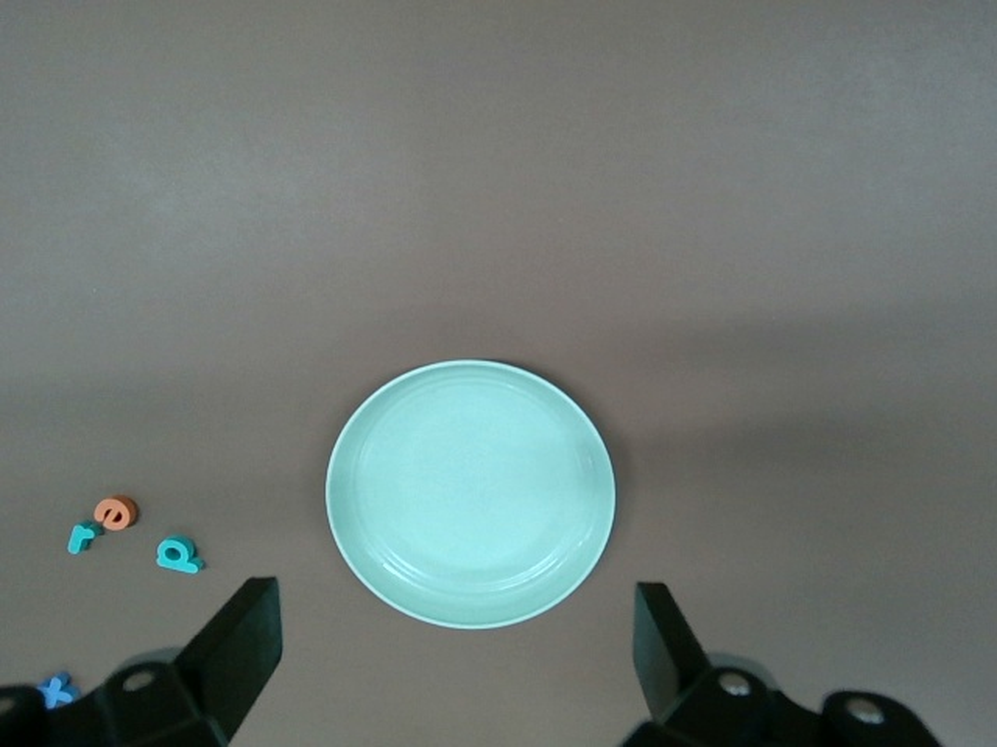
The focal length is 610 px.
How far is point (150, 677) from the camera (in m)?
0.107
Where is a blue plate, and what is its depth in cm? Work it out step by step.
Pixel: (472, 494)
Opposite edges: (327, 494), (614, 494)
Size in pixels = 614 - 327 = 287 px
Physical size: about 19.7 cm
Depth = focal length * physical size / size in pixels = 610 * 19.7 / 287 = 41.9 cm
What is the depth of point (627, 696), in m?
0.471
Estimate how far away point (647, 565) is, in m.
0.447
